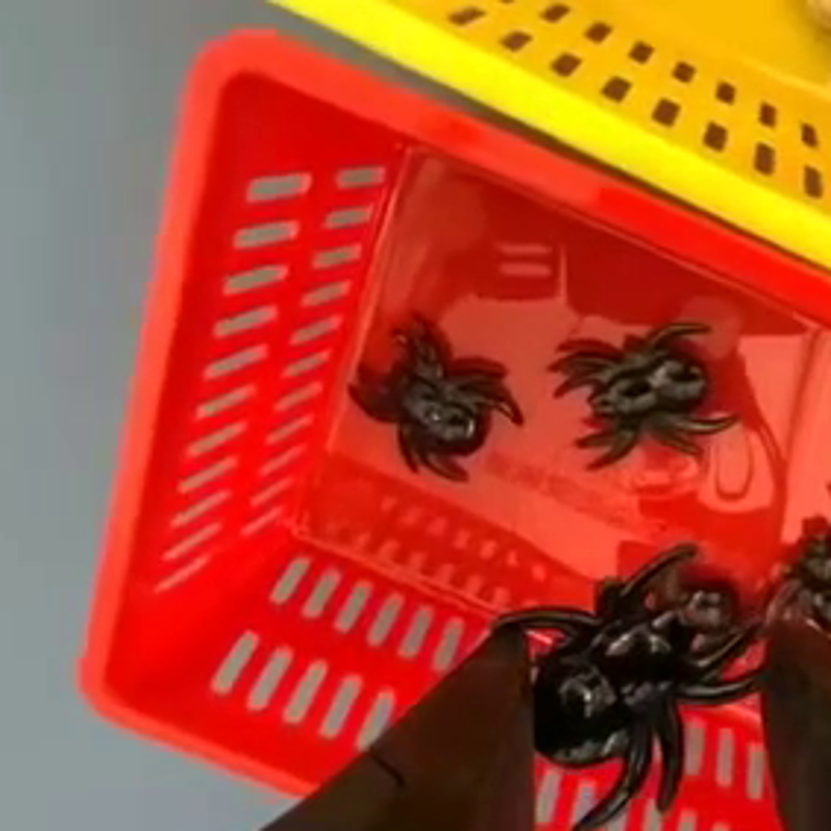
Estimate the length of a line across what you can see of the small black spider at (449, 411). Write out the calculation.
Actual size ≈ 2.3 cm
Opposite edges: (397, 359), (482, 444)
Size in the image = sqrt((482 - 397)^2 + (444 - 359)^2) = 120 px
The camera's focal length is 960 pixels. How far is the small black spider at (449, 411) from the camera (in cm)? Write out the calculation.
Distance = focal length * actual size / size in the image = 960 * 2.3 / 120 = 18.4 cm
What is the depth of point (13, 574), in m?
0.225
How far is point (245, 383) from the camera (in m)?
0.156
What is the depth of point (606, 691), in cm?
10.0
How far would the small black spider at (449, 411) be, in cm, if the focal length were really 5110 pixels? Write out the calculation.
Distance = focal length * actual size / size in the image = 5110 * 2.3 / 120 = 97.9 cm
